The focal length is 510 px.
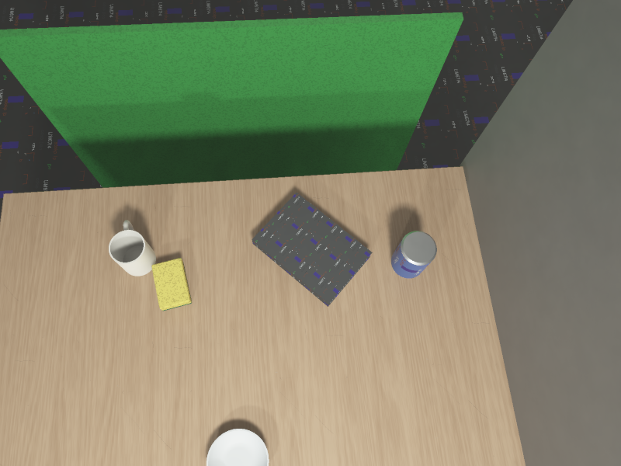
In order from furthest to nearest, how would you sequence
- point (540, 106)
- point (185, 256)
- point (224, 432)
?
point (185, 256), point (224, 432), point (540, 106)

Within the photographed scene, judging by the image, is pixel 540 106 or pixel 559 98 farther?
pixel 540 106

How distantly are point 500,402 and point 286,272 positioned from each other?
0.515 m

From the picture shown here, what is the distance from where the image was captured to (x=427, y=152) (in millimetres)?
2122

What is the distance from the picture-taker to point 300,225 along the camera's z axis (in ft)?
3.695

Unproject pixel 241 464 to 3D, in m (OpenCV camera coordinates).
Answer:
(-0.131, 0.443, 0.983)

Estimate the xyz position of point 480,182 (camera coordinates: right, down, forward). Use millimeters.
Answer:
(375, -112, 1131)

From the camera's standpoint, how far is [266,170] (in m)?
1.860

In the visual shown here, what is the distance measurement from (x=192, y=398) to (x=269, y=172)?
3.341 feet

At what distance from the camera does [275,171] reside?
6.142ft

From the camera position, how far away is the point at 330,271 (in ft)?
3.588

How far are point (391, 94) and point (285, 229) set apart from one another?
60.4cm

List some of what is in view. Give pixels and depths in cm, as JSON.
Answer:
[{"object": "can", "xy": [414, 254], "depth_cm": 103.1}, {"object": "book", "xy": [312, 248], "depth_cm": 110.9}, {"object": "sponge", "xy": [171, 284], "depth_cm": 107.2}, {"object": "mug", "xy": [130, 250], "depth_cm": 111.7}]

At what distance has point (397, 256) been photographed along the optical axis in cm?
107.0

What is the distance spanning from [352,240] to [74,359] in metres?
0.623

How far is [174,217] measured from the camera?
1.152 metres

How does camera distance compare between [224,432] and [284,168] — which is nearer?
[224,432]

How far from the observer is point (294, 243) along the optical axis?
111.2cm
